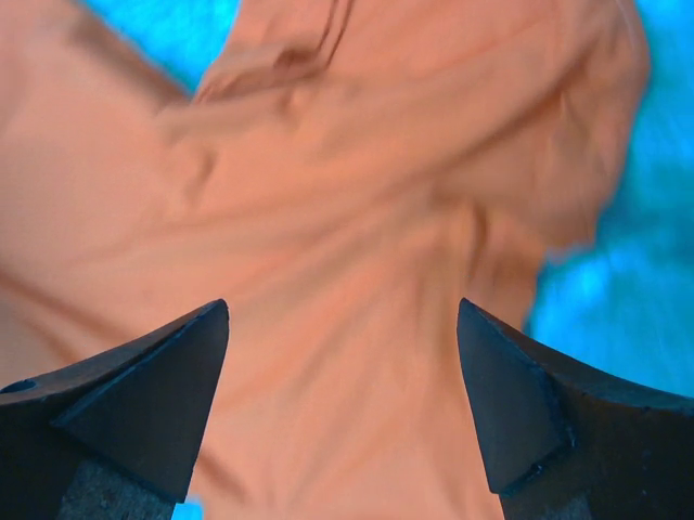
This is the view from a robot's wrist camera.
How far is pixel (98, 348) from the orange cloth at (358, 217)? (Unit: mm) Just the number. 269
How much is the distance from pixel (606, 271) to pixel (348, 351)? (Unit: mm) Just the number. 144
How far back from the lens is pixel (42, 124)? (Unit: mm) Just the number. 306
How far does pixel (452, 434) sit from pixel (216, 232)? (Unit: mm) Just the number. 189
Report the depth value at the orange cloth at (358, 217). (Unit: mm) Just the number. 231
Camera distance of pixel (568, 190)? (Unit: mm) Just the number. 188
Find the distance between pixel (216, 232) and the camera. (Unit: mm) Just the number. 271
